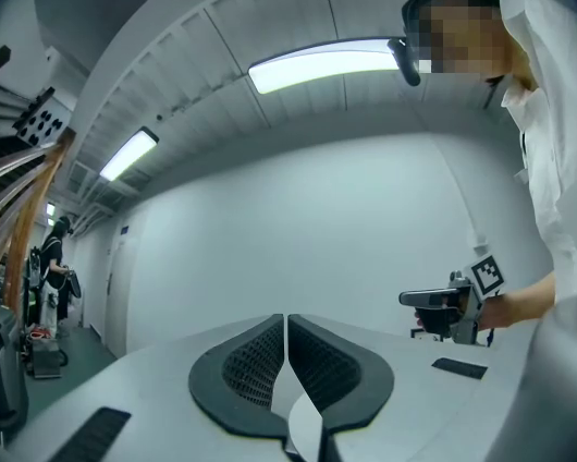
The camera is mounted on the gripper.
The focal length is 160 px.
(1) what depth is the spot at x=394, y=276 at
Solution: approx. 29.3 in
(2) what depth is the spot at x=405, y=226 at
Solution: approx. 31.8 in
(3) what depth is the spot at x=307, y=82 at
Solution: approx. 40.0 in
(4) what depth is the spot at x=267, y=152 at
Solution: approx. 51.2 in
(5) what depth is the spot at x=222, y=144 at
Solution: approx. 61.2 in
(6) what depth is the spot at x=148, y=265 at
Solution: approx. 51.1 in
